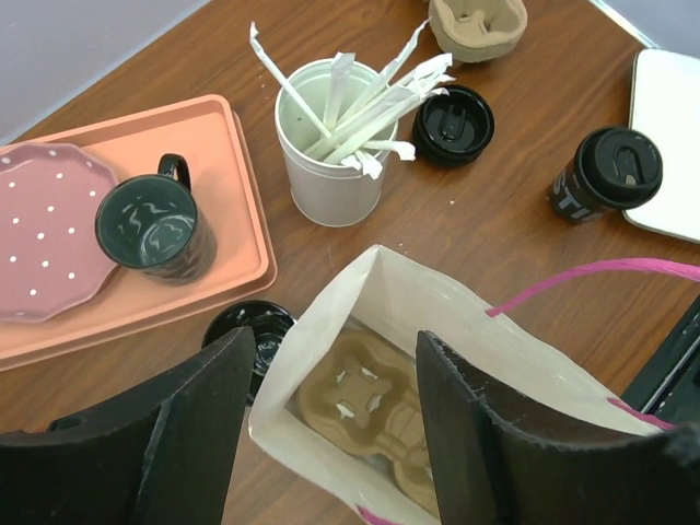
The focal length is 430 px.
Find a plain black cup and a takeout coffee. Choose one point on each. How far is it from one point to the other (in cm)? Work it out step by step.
Plain black cup: pixel (151, 229), depth: about 43.4 cm
Takeout coffee: pixel (614, 172), depth: about 41.3 cm
Difference in the image plane: about 46.5 cm
Depth difference = 43.4 - 41.3 = 2.1 cm
Total distance = sqrt(difference in the image plane^2 + depth difference^2) = sqrt(46.5^2 + 2.1^2) = 46.5 cm
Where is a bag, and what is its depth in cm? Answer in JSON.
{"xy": [389, 294], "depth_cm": 27.6}
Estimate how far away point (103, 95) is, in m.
0.520
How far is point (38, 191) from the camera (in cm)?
45.7
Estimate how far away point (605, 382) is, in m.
0.472
